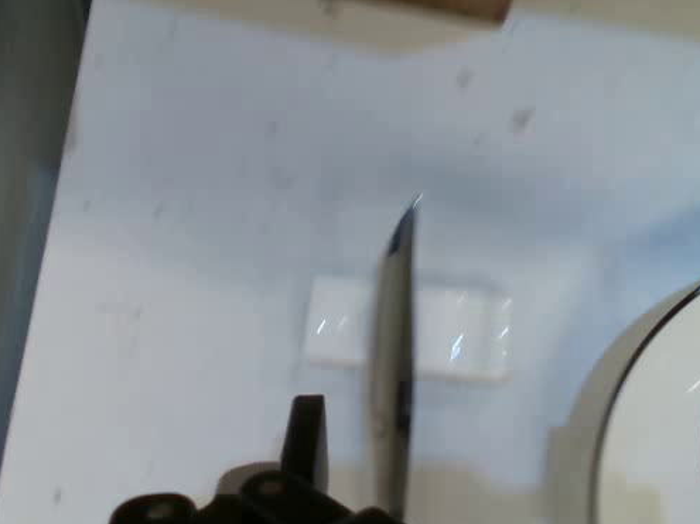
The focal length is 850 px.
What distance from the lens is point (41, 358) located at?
1.143 feet

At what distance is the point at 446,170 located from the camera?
0.33 meters

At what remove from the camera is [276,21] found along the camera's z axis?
0.35 metres

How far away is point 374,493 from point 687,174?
16.2cm

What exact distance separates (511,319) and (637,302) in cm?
4.4

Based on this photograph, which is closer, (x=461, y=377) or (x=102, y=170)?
(x=461, y=377)

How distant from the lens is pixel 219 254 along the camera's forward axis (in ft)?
1.12

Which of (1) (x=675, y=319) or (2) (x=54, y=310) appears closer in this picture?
(1) (x=675, y=319)

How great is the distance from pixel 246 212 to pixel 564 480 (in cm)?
15.7

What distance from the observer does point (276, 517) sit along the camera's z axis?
11.7 centimetres

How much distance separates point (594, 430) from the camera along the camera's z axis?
11.88 inches

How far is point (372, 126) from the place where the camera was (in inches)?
13.28

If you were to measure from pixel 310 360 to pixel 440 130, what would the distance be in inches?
4.02

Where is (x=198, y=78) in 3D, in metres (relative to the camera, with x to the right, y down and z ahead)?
(-0.063, -0.076, 0.356)

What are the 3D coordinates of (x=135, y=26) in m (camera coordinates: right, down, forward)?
(-0.091, -0.100, 0.366)

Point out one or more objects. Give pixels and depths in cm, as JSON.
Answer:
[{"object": "knife", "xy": [396, 353], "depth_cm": 30.9}]

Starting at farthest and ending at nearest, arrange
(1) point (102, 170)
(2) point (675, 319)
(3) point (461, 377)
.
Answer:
1. (1) point (102, 170)
2. (3) point (461, 377)
3. (2) point (675, 319)

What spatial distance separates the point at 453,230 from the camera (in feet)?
1.06
